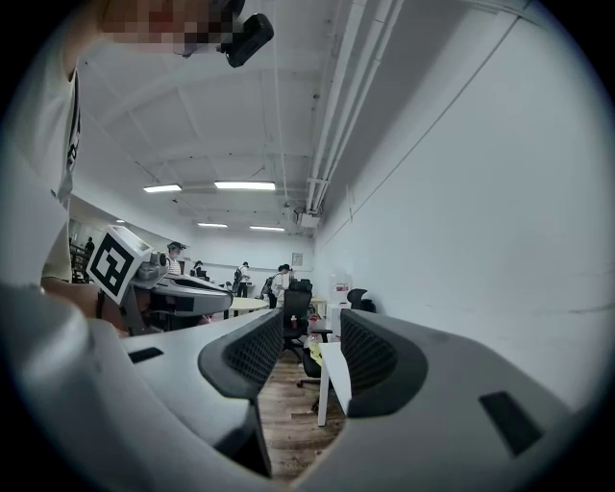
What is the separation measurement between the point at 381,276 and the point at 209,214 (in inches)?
254.59

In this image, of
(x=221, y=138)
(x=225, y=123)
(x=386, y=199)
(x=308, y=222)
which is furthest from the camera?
(x=308, y=222)

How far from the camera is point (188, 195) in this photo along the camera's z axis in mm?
3921

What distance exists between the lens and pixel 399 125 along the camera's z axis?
88.8 centimetres

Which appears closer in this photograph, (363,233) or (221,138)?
(363,233)

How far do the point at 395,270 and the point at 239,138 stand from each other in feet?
10.65

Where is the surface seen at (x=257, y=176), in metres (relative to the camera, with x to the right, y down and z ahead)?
(-1.318, -1.654, 3.330)

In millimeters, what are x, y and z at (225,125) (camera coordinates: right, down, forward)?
(-1515, -2103, 1958)

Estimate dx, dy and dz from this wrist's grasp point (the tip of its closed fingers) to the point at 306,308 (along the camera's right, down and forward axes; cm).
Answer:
(-5.2, 105.8, 216.9)

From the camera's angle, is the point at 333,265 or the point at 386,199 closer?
the point at 386,199

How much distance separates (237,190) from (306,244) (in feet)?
11.41

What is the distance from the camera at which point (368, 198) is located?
1570 mm

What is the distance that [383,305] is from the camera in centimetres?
115.8

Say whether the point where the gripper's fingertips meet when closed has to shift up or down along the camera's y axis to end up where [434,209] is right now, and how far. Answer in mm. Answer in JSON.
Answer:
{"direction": "up", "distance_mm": 241}

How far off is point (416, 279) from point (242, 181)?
2.96 meters

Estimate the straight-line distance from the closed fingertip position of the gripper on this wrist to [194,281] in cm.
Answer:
19.2

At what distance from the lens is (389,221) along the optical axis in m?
1.16

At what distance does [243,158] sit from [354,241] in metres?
2.88

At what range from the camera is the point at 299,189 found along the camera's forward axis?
12.214ft

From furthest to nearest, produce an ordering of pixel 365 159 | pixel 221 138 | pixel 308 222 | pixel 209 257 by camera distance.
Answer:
1. pixel 209 257
2. pixel 308 222
3. pixel 221 138
4. pixel 365 159

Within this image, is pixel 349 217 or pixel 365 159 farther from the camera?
pixel 349 217

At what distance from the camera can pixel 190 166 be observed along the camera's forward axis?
111.28 inches

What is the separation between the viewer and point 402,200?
986 mm

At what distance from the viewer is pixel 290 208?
4.53 m

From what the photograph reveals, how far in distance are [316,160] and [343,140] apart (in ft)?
1.59

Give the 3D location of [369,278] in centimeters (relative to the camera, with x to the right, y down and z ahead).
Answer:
(65.0, 39.2, 148.1)

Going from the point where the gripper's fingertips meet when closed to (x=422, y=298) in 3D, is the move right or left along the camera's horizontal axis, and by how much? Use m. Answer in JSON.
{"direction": "right", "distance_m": 0.715}
